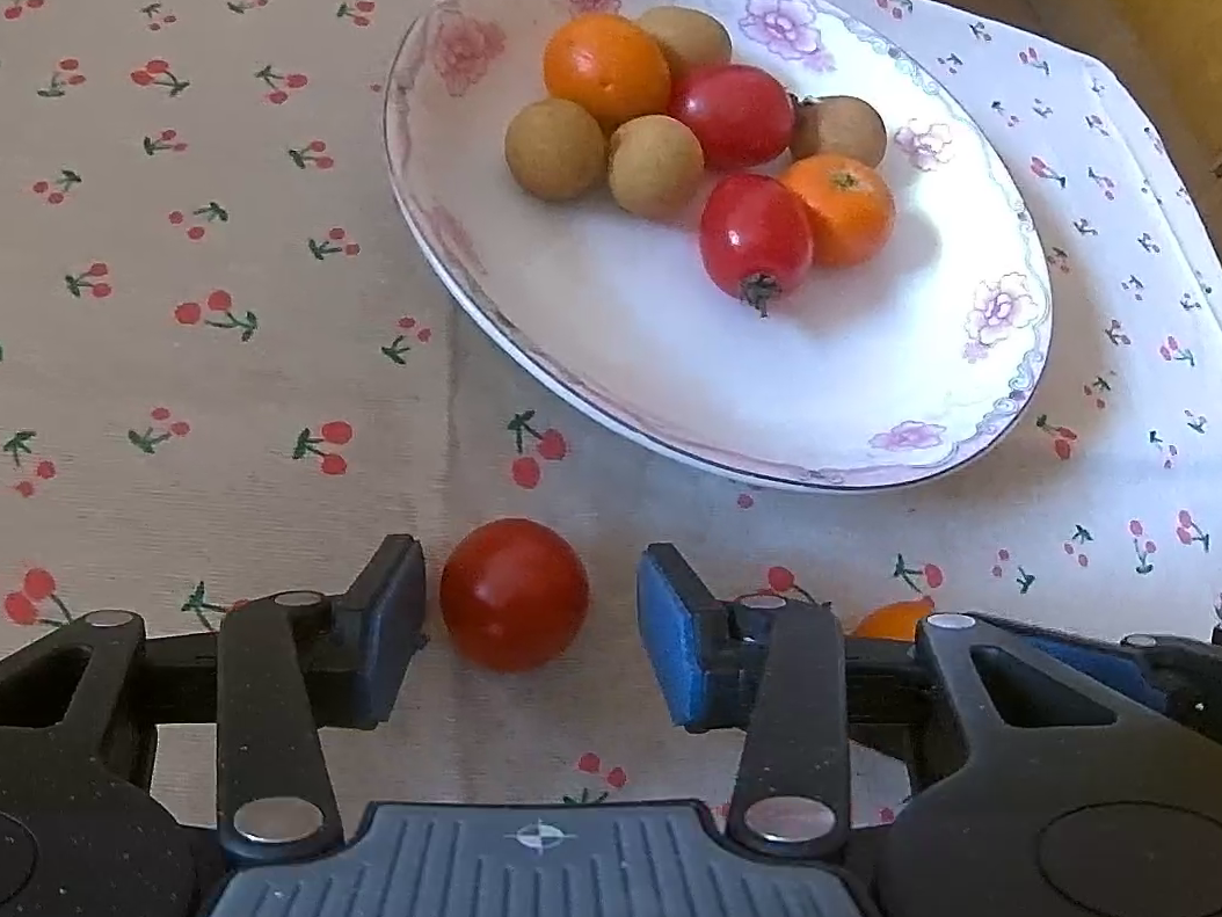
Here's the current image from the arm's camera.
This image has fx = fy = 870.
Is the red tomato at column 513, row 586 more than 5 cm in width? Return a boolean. false
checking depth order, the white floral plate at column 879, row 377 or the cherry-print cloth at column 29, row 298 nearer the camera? the cherry-print cloth
